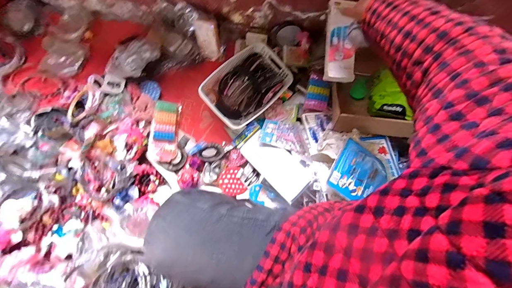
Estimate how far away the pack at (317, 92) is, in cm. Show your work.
Opposite edges: (320, 75), (313, 111)
Real span ≈ 12.2 cm
Span in the image = sqrt((320 - 313)^2 + (111 - 75)^2) = 37 px
Focal length ≈ 230 px
Distance from the camera = focal length * real span / span in the image = 230 * 12.2 / 37 = 75.8 cm
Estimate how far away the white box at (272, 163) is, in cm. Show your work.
Opposite edges: (251, 136), (303, 190)
Real span ≈ 23.3 cm
Span in the image = sqrt((303 - 251)^2 + (190 - 136)^2) = 75 px
Distance from the camera = focal length * real span / span in the image = 230 * 23.3 / 75 = 71.5 cm
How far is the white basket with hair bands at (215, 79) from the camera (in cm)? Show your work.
Opposite edges: (214, 113), (278, 57)
Real span ≈ 31.0 cm
Span in the image = sqrt((278 - 214)^2 + (113 - 57)^2) = 85 px
Distance from the camera = focal length * real span / span in the image = 230 * 31.0 / 85 = 83.9 cm
